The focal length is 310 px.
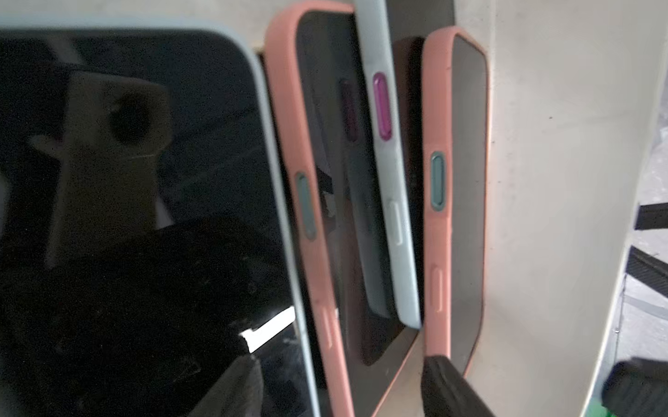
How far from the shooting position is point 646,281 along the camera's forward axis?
14.9 centimetres

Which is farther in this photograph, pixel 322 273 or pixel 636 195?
pixel 636 195

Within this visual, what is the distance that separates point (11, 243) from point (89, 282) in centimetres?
1.5

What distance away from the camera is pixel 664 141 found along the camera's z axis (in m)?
0.426

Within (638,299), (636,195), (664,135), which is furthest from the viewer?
(638,299)

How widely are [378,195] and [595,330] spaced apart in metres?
0.132

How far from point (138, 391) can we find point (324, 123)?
8.3cm

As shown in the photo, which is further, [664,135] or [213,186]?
[664,135]

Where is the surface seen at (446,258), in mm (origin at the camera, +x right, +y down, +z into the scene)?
(44, 18, 120)

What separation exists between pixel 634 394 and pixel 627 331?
743 mm

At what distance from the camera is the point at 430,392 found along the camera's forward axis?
8.7 centimetres

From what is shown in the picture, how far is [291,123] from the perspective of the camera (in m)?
0.086

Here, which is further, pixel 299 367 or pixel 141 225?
pixel 299 367

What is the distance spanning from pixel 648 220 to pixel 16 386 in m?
0.228

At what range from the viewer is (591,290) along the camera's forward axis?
149mm

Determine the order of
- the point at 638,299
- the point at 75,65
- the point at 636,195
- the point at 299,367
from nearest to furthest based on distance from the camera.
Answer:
the point at 75,65
the point at 299,367
the point at 636,195
the point at 638,299

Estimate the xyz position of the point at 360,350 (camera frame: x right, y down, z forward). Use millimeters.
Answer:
(10, 51, 121)

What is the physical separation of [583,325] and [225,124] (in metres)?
0.184

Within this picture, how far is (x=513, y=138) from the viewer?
0.160 m

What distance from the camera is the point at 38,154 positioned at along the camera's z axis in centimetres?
6.3

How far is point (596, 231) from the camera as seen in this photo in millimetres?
144

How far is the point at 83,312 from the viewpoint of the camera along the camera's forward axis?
73mm

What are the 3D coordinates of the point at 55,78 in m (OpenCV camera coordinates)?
(-0.056, -0.025, 0.063)
